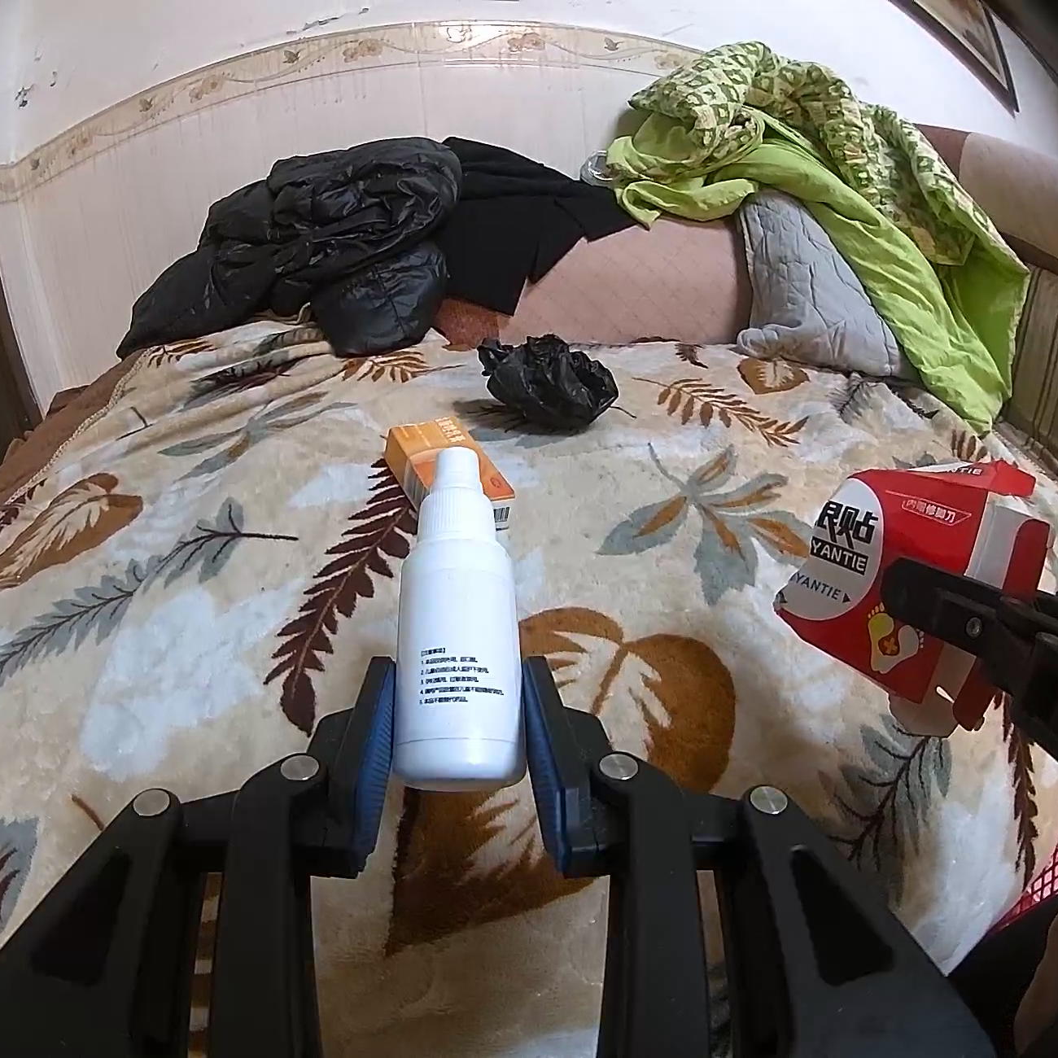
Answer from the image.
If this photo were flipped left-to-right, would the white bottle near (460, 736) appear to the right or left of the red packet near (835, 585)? right
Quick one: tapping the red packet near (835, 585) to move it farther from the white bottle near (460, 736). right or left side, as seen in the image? left
